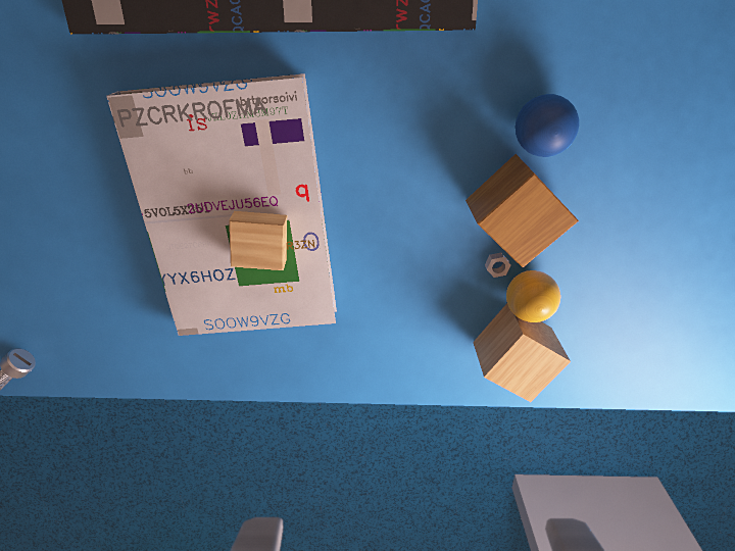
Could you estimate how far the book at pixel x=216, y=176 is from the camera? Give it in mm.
369 millimetres
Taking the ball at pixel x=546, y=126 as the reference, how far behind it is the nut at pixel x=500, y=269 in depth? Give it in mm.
85 millimetres
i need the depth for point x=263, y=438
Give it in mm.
1447 millimetres
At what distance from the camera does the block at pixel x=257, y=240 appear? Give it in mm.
372 millimetres
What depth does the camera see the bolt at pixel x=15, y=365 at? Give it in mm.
440 millimetres
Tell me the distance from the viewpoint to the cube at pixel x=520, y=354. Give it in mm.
406 millimetres
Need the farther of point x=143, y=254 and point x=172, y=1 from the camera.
point x=143, y=254
